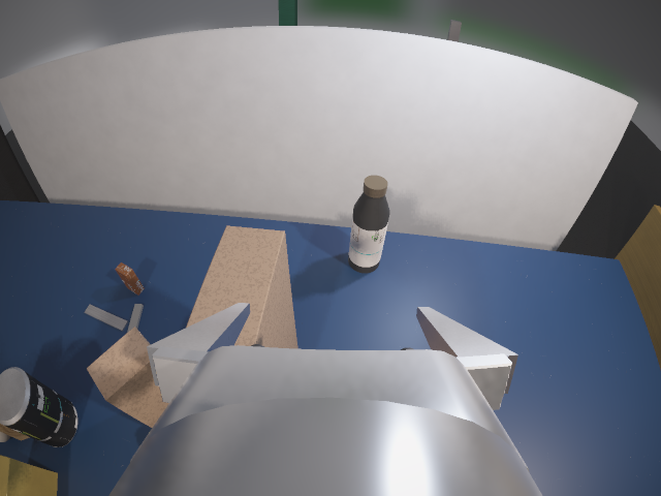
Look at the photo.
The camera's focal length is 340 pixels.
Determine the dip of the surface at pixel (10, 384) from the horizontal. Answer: 0 degrees
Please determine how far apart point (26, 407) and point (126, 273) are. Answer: 242 mm
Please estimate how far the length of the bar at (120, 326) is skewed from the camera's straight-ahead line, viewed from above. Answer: 78 degrees
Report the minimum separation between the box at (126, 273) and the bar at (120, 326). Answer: 47 mm
